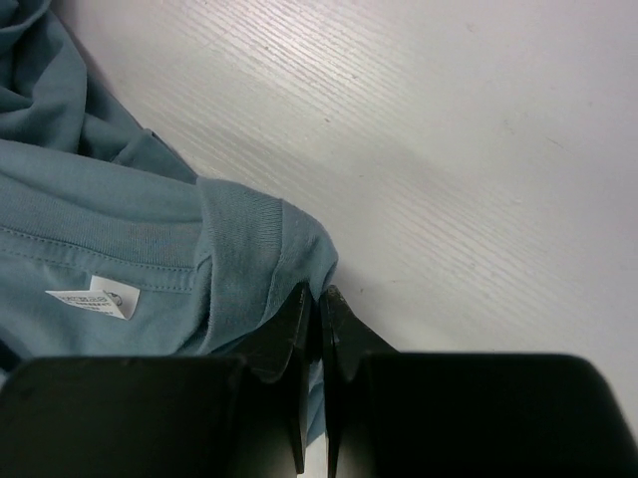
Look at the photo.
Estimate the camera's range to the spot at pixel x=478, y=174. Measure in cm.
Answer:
about 19.7 centimeters
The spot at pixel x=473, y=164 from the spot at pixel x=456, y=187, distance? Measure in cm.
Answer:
about 1.4 centimeters
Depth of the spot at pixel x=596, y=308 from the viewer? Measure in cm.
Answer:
about 19.7 centimeters
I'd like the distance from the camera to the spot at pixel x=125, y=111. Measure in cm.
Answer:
about 21.2 centimeters
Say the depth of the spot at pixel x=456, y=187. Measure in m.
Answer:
about 0.199 meters
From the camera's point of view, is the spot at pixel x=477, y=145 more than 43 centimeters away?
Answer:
no
